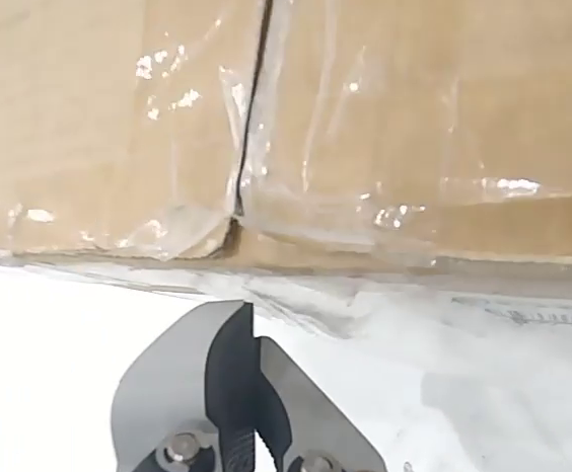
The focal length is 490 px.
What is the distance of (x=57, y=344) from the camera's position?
39.0 cm

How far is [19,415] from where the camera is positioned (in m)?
0.402

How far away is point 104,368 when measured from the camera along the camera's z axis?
0.352 m

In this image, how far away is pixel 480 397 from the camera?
0.213 meters

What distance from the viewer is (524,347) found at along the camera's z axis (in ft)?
0.688

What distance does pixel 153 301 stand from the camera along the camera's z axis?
33.8cm
